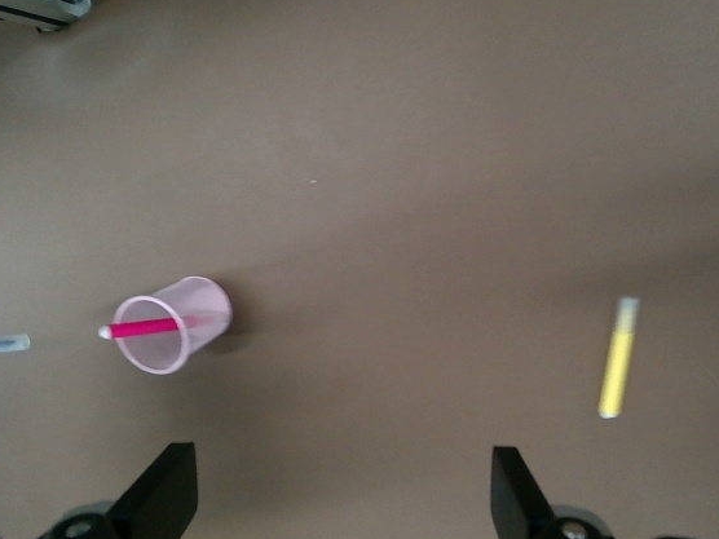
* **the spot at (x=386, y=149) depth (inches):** 20.6
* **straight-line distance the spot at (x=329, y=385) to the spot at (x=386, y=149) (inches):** 11.5
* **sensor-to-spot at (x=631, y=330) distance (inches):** 19.5
